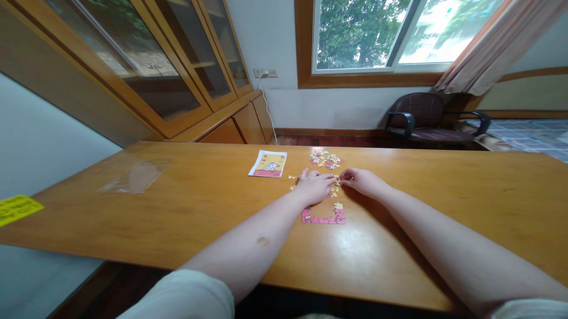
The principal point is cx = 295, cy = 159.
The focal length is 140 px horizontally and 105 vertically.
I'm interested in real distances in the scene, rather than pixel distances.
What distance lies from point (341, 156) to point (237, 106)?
1.00 meters

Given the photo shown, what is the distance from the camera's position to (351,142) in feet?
6.01

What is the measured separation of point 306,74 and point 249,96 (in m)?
0.63

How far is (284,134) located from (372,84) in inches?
48.04

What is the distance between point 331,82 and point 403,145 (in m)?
1.27

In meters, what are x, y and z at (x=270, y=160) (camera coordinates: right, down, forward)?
(-0.092, 0.007, 0.511)

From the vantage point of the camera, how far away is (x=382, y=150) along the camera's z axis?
0.55 m

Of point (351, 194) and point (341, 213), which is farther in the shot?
point (351, 194)

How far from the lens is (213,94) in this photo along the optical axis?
5.545ft

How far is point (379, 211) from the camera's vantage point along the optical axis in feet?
1.10

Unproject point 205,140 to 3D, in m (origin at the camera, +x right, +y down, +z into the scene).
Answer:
(-0.511, -0.142, 0.791)

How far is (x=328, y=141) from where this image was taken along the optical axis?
186.4 cm

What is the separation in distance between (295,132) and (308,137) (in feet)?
0.65

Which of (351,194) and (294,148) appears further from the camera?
(294,148)

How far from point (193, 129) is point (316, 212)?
833mm

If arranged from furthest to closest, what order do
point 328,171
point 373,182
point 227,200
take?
point 328,171, point 227,200, point 373,182

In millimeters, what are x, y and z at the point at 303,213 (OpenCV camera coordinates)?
(20, 178, 340)

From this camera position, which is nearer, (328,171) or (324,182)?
(324,182)

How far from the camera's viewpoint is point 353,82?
142.7 cm

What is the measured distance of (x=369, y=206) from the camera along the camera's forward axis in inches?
13.73

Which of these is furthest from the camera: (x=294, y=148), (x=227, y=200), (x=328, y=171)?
(x=294, y=148)

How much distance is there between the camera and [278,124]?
5.960 ft

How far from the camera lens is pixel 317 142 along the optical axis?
189.1 cm
